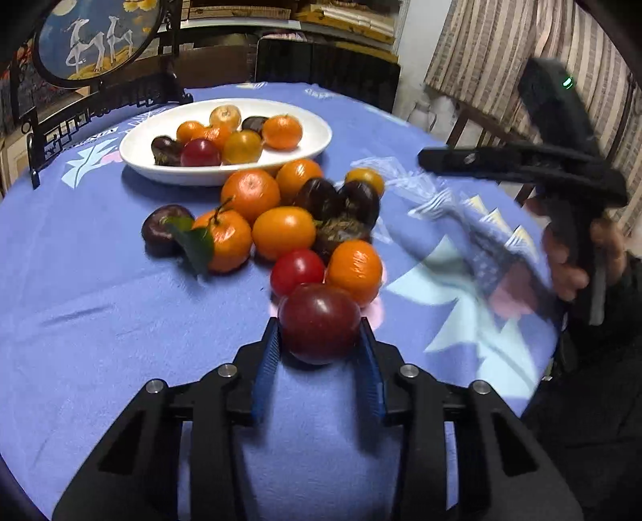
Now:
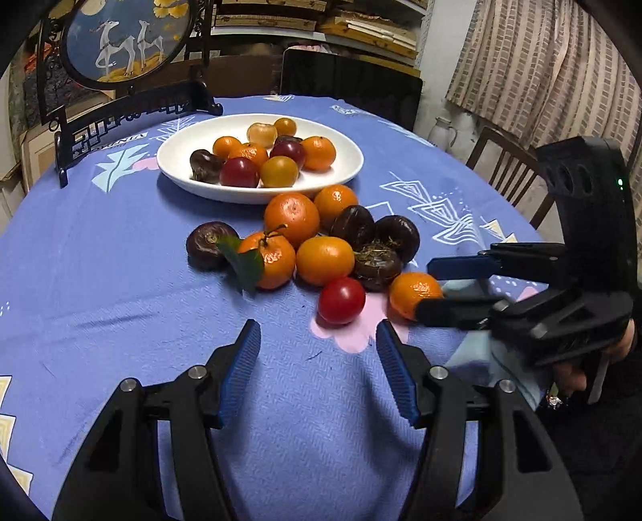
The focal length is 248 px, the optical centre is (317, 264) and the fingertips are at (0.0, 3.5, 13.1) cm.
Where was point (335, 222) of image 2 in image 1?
[297, 196]
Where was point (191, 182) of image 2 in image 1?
[151, 168]
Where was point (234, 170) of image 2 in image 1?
[193, 152]
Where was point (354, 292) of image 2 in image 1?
[310, 264]
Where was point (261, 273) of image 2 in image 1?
[211, 253]
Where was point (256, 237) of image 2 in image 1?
[208, 215]
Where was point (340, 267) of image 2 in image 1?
[296, 239]
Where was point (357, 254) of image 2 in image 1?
[319, 227]
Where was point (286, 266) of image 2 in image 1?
[240, 244]
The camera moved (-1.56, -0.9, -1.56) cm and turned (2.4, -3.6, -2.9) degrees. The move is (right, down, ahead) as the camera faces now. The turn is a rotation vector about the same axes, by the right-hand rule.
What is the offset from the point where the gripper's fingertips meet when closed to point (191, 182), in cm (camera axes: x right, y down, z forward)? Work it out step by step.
In image 1: (151, 168)
Lens distortion: too large to triangulate
Depth by eye ≈ 18.5 cm
Right of the camera ≈ -10.8 cm
Down from the camera ≈ -7.0 cm
From the fingertips = (right, down, depth) - fingertips = (-10.8, -7.0, 18.5) - (0.0, 3.5, 13.1) = (-10.8, -10.5, 5.4) cm
Between the fingers? no
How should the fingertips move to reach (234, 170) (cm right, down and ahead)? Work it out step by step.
In image 1: (193, 152)
Lens distortion: too large to triangulate
Depth by eye ≈ 20.4 cm
Right of the camera ≈ -7.6 cm
Down from the camera ≈ -8.5 cm
From the fingertips = (right, down, depth) - fingertips = (-7.6, -8.5, 20.4) - (0.0, 3.5, 13.1) = (-7.6, -12.0, 7.3) cm
Between the fingers? no
